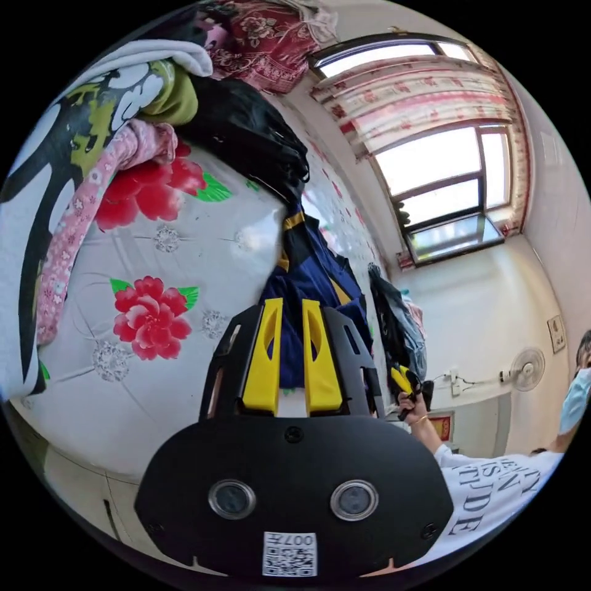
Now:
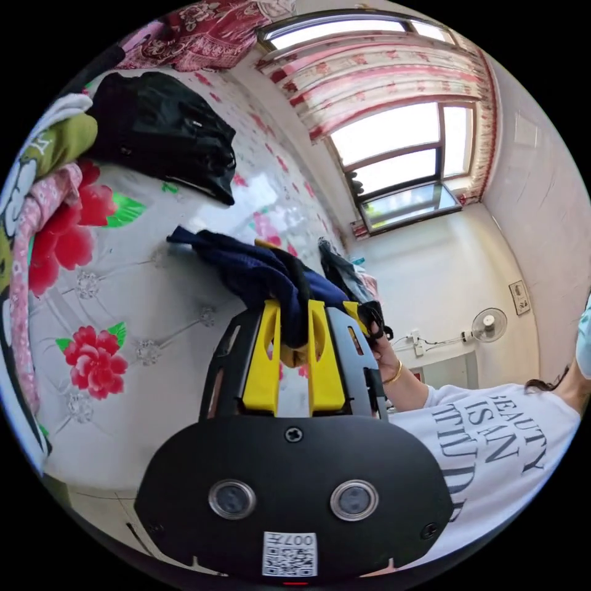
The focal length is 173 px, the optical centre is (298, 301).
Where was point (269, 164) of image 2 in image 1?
[327, 188]
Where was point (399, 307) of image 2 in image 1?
[440, 343]
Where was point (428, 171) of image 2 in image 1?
[472, 202]
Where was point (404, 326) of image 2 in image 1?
[444, 363]
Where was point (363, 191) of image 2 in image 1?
[410, 222]
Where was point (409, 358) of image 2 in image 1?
[445, 397]
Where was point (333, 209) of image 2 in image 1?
[380, 239]
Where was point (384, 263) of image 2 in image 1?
[428, 296]
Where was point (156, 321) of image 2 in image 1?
[232, 297]
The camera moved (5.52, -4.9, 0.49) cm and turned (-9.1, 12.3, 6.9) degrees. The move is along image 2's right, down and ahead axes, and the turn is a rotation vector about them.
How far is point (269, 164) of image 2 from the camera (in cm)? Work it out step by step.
Match in image 1: (327, 188)
Lens distortion: too large to triangulate
Estimated depth ≈ 68.8 cm
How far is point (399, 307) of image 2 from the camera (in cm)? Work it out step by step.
Match in image 1: (440, 343)
Lens distortion: too large to triangulate
Estimated depth ≈ 188.2 cm
